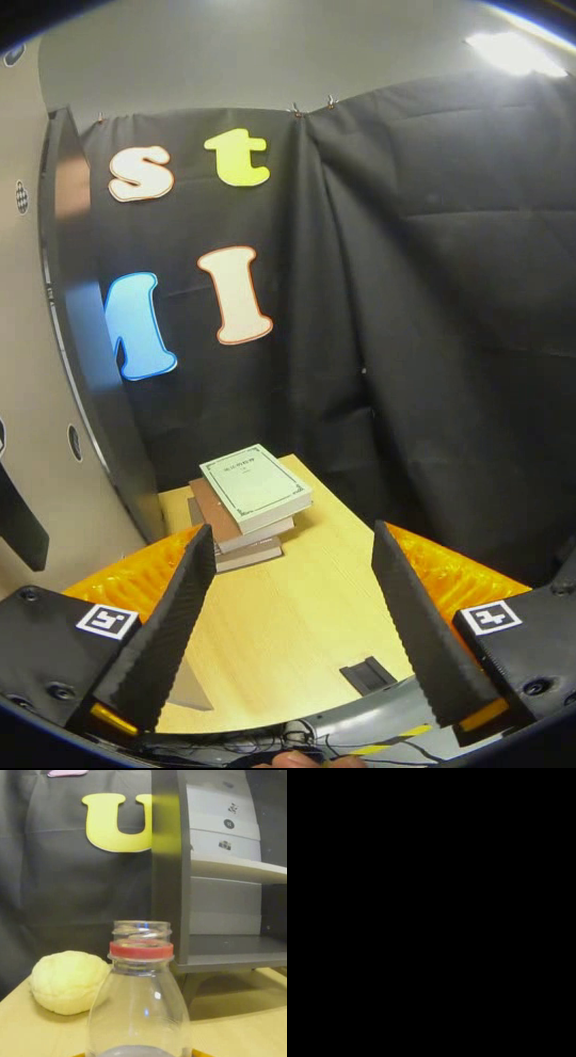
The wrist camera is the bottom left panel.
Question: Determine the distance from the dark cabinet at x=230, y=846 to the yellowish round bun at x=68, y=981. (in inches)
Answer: 25 in

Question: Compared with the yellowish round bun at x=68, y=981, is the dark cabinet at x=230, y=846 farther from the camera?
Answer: yes

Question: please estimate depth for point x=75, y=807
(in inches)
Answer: 29 in

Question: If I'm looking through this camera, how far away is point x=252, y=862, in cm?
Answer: 37 cm

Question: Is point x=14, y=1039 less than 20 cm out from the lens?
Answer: no

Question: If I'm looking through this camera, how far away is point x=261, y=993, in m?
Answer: 0.48 m

